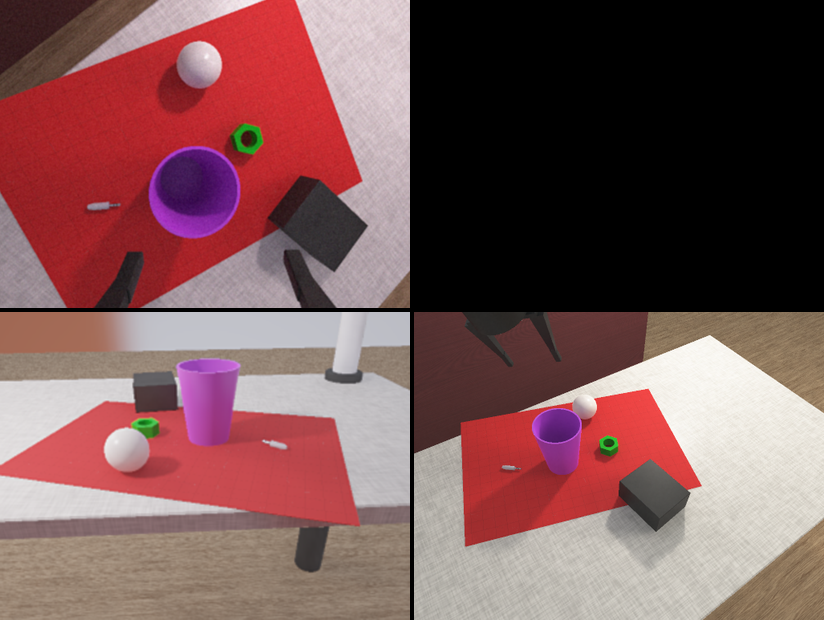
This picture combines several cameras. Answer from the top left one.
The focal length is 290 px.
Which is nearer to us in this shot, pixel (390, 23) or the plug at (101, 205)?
the plug at (101, 205)
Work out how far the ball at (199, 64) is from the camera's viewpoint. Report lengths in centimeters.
33.6 cm
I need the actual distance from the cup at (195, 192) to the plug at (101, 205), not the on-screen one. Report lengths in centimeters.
12.1 cm
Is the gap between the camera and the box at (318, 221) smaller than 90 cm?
yes
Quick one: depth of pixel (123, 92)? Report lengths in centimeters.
37.3 cm
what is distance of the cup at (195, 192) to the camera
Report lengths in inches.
15.5 in
